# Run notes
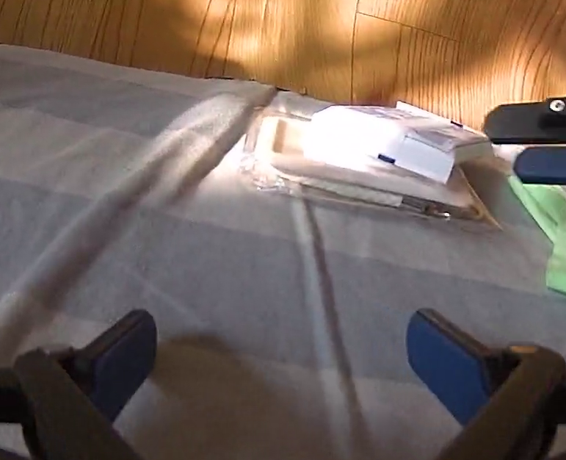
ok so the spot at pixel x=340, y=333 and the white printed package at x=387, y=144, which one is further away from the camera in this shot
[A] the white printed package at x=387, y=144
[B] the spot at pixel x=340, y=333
[A]
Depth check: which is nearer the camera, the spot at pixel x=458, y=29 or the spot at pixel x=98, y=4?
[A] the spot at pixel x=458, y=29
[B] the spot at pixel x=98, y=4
[B]
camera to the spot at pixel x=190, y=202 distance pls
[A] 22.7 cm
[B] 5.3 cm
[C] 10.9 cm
[A]
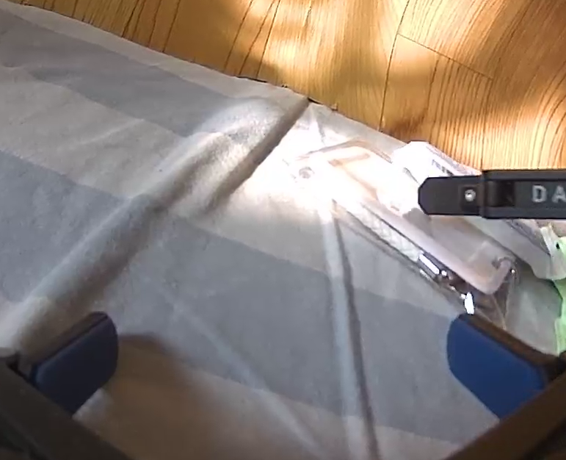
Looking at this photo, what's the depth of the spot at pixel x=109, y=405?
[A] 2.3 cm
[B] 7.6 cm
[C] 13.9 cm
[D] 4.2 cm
[C]
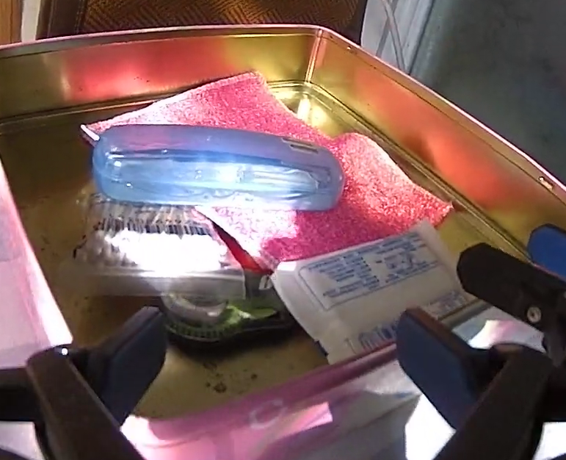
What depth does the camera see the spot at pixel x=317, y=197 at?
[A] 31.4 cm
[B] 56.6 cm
[A]
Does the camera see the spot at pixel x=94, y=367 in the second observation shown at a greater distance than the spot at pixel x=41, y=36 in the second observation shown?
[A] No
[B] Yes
[A]
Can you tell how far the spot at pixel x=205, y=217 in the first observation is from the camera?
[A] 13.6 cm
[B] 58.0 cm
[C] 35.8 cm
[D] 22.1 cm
[D]
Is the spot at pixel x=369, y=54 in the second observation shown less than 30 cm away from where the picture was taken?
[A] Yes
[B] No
[B]
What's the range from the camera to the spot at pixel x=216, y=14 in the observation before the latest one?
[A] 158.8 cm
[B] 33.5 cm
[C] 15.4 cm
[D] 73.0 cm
[B]
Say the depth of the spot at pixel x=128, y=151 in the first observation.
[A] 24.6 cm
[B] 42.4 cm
[A]
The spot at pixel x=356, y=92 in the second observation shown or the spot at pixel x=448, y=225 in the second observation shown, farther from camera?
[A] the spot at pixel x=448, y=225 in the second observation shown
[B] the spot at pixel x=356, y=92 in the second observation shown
[B]
